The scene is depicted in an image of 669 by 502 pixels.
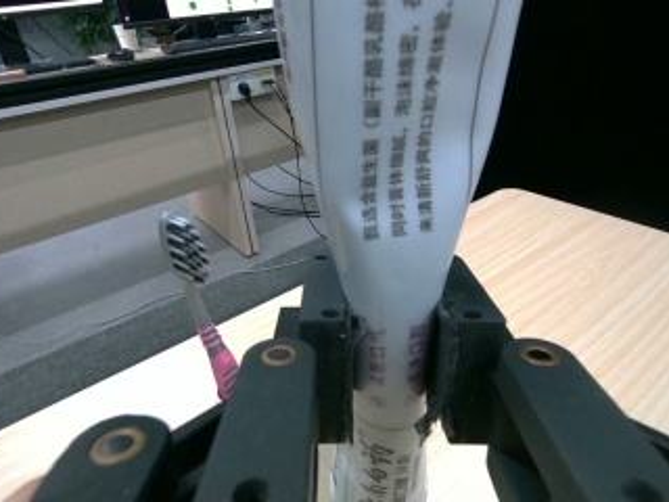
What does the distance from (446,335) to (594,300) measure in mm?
380

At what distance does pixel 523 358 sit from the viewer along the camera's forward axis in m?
0.070

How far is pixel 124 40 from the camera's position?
1.576m

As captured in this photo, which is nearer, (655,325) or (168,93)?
(655,325)

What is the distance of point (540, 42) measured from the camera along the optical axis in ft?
3.502

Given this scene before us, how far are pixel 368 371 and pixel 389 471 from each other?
1.05 inches

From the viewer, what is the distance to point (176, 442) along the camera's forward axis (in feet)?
0.206

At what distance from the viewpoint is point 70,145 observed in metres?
1.272

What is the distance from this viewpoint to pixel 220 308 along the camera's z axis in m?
1.529

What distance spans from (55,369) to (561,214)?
141.6 cm

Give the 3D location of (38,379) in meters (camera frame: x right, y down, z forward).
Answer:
(-0.848, 0.369, 1.314)

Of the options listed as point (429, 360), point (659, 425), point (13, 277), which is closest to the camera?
point (429, 360)

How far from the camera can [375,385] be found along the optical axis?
3.44 inches

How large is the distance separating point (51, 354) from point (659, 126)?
1717 mm

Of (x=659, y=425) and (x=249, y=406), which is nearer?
(x=249, y=406)

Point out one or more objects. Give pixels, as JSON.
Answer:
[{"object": "toothpaste tube", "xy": [394, 178]}]

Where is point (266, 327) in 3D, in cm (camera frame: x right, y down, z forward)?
(-6.0, 6.8, 40.5)

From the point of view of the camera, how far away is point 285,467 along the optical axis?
0.164 ft
